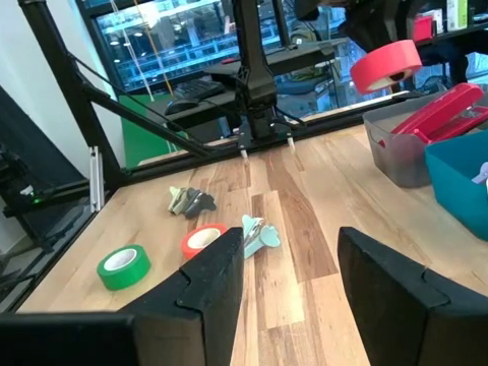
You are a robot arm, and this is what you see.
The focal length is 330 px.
From the viewpoint of this photo, the red tape roll located at [390, 61] is 29.4 centimetres away.
The image puts the red stapler located at [448, 117] at a depth of 47.5 centimetres.
In reality, the red tape roll located at [390, 61] is 3.5 centimetres wide.
